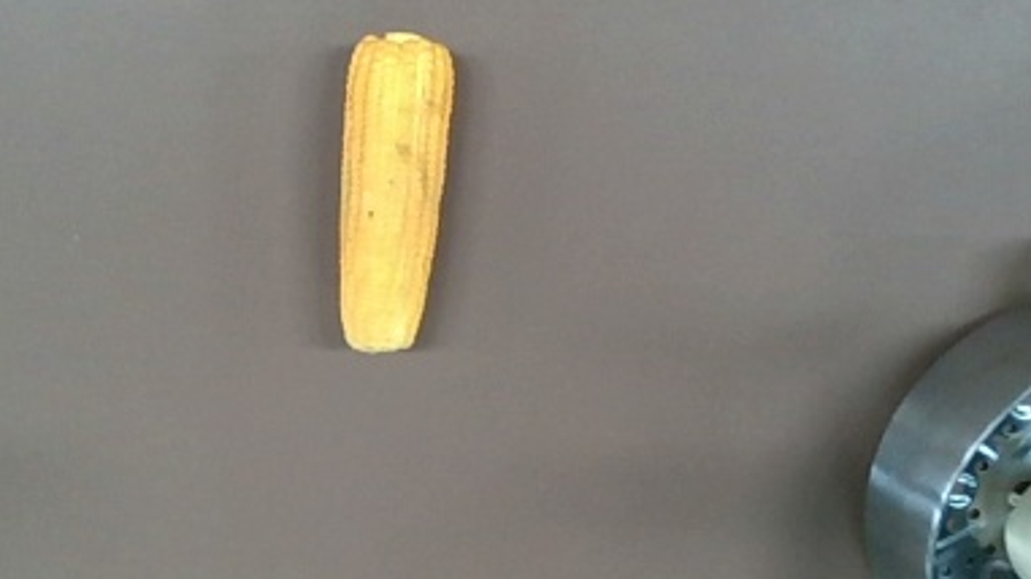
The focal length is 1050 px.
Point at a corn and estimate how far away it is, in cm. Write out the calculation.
Pixel: (401, 74)
Edges: (382, 349), (404, 33)
Span in the image = sqrt((404 - 382)^2 + (349 - 33)^2) = 317 px
Real span: about 15.3 cm
Depth = focal length * real span / span in the image = 1050 * 15.3 / 317 = 50.7 cm
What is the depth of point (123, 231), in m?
0.549
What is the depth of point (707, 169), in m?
0.548
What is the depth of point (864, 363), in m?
0.575
